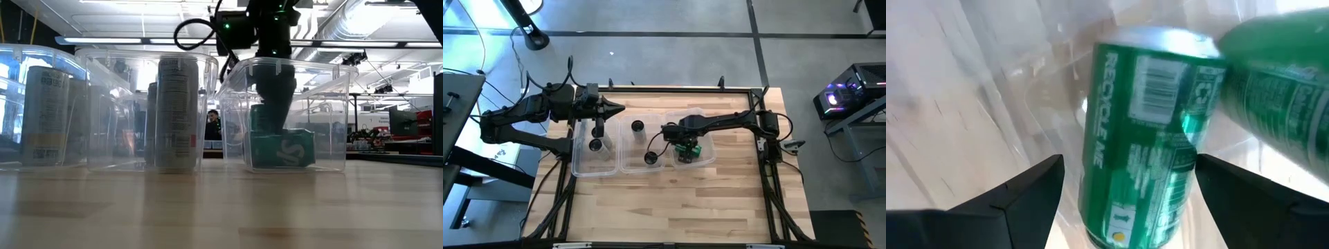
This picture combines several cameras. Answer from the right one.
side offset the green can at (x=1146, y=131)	Right 0.2 cm.
